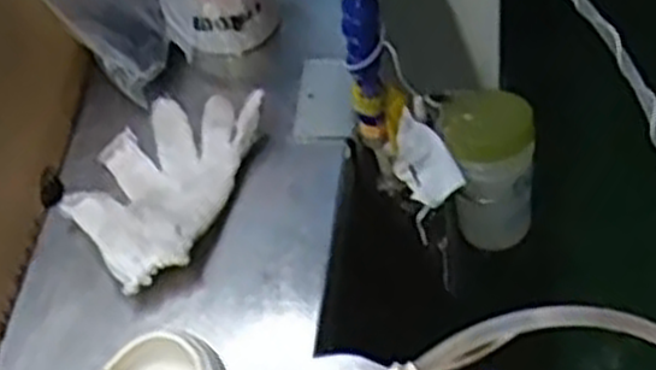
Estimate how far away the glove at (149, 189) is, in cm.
69.5
